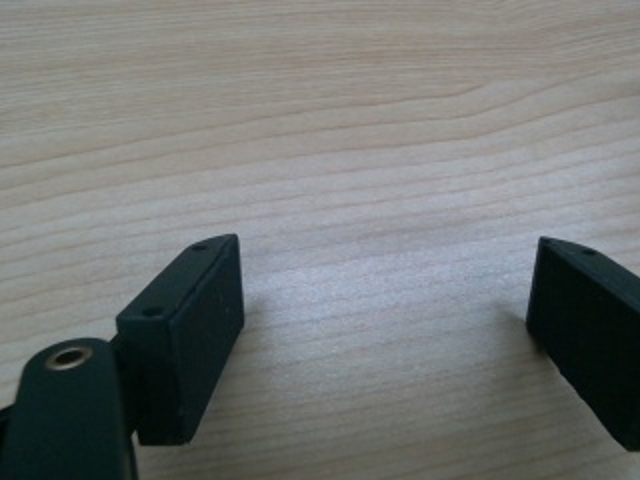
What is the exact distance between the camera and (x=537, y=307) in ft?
0.30

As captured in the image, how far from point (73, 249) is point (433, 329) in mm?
97

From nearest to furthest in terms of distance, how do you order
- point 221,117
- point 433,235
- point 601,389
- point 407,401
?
point 601,389
point 407,401
point 433,235
point 221,117

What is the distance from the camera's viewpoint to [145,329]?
6.2 cm

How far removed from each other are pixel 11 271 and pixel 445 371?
114 mm

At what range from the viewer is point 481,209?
0.393 ft

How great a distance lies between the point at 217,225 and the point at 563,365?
0.295 feet

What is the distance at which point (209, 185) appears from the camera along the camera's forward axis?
12.8 cm

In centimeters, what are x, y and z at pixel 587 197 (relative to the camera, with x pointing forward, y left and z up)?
(12.0, -7.7, 1.2)

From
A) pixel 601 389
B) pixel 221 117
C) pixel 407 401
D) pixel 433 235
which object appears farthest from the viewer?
pixel 221 117

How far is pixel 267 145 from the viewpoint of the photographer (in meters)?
0.14

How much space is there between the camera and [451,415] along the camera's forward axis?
9.5 centimetres

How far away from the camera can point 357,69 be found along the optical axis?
0.15 metres

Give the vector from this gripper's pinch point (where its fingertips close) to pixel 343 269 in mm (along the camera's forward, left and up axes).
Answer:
(1, 10, -1)

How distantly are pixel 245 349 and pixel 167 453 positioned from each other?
1.05 inches

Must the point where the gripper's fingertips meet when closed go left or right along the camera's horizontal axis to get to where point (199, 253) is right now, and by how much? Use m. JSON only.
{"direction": "left", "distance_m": 0.039}

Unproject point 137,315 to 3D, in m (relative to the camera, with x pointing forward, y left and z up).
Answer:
(0.063, 0.026, -0.011)

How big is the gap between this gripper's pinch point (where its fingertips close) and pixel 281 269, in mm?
27

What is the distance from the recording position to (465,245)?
0.377 ft

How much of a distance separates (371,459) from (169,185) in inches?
3.60

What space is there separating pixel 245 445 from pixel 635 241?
112mm

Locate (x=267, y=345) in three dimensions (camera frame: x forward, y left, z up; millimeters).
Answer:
(104, 13, -25)

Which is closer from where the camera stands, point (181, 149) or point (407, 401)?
point (407, 401)

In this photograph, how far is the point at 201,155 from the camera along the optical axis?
13.4 centimetres

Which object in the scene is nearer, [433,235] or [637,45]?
[433,235]

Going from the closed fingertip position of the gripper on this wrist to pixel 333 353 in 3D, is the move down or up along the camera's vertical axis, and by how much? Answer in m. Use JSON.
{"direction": "down", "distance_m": 0.020}
